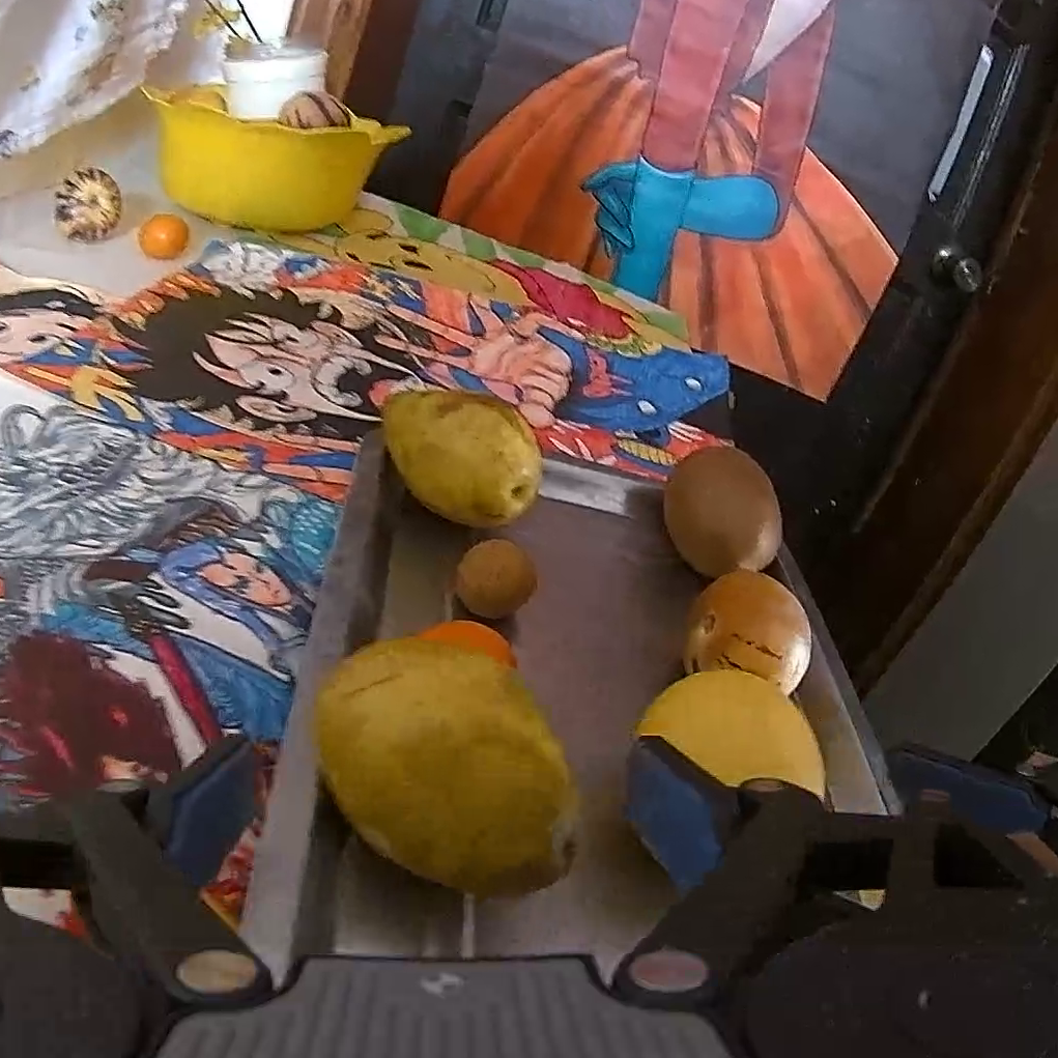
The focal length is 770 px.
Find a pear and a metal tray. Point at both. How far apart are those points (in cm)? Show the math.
Pear: at (467, 453), depth ≈ 28.3 cm
Metal tray: at (600, 635), depth ≈ 27.8 cm
Offset in the image plane ≈ 8.3 cm
Depth offset = 28.3 − 27.8 = 0.5 cm
Straight-line distance = √(offset in the image plane² + depth offset²) = √(8.3² + 0.5²) = 8.3 cm
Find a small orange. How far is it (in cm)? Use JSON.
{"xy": [163, 237], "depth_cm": 45.4}
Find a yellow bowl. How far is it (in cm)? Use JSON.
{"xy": [237, 172], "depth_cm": 49.8}
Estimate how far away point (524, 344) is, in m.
0.471
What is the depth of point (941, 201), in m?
0.782
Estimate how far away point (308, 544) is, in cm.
26.7
